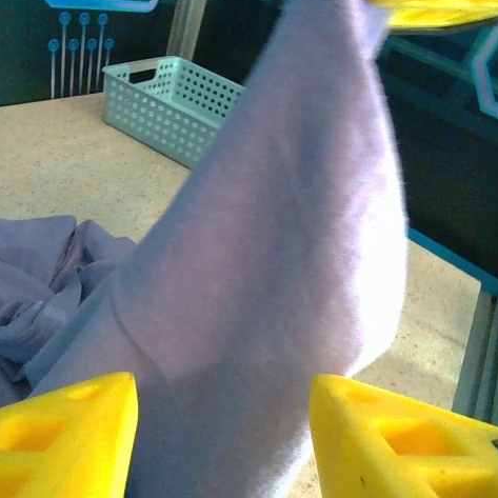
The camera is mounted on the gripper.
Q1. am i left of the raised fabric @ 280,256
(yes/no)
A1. Yes

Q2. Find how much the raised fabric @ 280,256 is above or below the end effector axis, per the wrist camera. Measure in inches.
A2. up by 1.0

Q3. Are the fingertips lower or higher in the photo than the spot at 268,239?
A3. Lower

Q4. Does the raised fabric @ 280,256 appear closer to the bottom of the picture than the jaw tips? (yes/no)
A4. No

